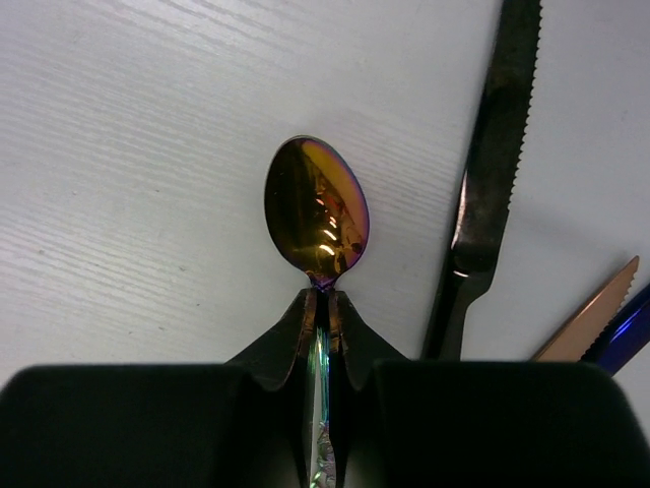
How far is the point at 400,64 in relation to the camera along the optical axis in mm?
128

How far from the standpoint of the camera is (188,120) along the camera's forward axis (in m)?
0.128

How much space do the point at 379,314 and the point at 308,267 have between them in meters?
0.039

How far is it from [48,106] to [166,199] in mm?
44

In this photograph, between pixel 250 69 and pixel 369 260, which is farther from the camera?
pixel 369 260

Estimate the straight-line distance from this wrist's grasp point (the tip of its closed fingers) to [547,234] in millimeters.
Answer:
89

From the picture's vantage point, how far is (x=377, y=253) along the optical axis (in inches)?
5.77

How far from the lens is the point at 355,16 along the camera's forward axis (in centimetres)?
12.3

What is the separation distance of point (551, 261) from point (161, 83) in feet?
0.502

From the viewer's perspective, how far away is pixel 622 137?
141 millimetres

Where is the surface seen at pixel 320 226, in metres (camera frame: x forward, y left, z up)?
(0.128, 0.000, 0.005)

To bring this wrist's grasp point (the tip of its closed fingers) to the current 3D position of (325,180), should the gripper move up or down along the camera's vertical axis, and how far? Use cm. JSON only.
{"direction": "up", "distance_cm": 4.0}

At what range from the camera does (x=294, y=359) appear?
84 mm

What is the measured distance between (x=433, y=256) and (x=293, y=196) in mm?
59

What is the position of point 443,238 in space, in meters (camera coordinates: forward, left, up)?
(0.147, -0.045, 0.001)

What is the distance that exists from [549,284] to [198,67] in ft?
0.492

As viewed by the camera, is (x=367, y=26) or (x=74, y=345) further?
(x=74, y=345)

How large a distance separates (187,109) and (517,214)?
12.1cm

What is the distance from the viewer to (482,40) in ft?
0.420

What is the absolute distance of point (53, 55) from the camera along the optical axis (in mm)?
119

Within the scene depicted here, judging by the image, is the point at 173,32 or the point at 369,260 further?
the point at 369,260

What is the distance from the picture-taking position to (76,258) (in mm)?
138

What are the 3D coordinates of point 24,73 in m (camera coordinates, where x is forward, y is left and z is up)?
(0.120, 0.090, 0.051)

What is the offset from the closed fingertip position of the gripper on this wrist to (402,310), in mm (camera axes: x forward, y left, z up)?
(5, -31, -5)

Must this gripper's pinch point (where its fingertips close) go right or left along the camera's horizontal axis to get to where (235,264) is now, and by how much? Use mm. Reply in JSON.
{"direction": "left", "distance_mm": 31}
